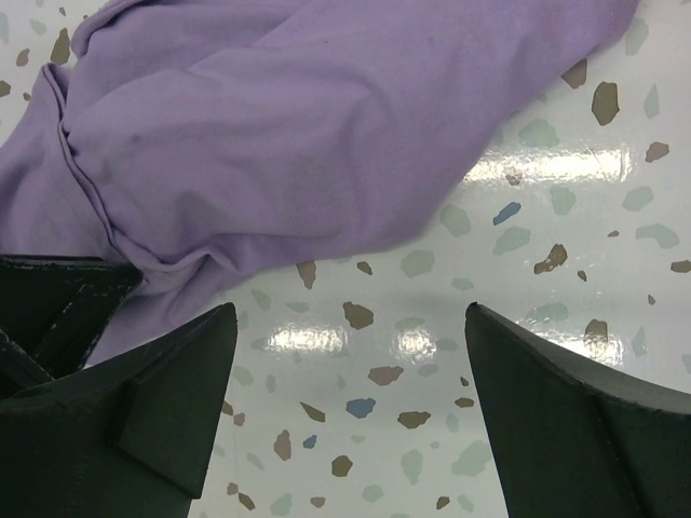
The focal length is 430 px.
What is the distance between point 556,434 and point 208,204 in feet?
0.632

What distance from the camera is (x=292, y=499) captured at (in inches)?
10.81

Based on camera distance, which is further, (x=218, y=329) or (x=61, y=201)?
(x=61, y=201)

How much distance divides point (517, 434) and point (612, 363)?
150 millimetres

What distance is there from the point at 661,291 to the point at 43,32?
15.88 inches

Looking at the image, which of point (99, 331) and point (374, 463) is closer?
point (99, 331)

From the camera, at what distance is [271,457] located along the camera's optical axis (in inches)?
10.82

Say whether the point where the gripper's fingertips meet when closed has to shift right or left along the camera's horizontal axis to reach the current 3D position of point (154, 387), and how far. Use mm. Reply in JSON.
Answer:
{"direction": "left", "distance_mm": 41}

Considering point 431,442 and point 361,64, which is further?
point 431,442

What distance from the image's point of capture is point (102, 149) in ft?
0.760

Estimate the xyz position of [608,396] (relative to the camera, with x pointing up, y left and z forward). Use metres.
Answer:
(-0.023, -0.044, 0.072)

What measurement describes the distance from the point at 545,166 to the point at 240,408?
23.3 cm

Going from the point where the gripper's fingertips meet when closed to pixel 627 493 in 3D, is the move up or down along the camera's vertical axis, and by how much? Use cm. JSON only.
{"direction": "down", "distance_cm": 1.7}

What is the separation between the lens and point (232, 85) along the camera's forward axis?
8.89 inches

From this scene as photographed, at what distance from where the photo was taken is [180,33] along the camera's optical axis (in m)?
0.233

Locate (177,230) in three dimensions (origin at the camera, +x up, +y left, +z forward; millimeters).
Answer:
(19, 97, 231)

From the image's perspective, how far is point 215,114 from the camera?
219 millimetres

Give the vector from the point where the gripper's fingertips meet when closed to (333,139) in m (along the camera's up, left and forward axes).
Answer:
(0.080, 0.009, 0.058)

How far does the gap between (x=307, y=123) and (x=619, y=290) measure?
17.9 cm

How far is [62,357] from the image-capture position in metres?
0.202

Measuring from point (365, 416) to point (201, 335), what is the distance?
0.165 m

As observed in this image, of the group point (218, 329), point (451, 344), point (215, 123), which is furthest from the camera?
point (451, 344)

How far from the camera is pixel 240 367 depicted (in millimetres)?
273

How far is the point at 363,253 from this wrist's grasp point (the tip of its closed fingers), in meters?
0.097

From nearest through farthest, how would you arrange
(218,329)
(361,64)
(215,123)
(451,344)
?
1. (218,329)
2. (361,64)
3. (215,123)
4. (451,344)

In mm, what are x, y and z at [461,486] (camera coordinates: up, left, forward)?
(-129, -63, 247)

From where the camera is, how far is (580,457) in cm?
7.5
